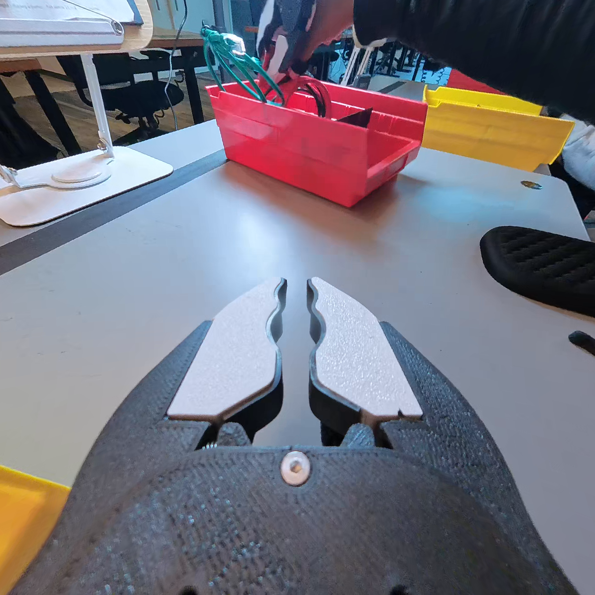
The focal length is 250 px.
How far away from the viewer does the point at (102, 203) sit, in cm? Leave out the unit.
33.9
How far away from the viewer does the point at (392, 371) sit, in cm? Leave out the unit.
7.5
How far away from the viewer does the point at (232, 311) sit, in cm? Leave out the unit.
10.0
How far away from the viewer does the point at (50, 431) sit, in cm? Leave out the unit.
16.1
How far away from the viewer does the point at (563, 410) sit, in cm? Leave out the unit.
19.0
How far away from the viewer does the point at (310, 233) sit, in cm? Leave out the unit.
32.4
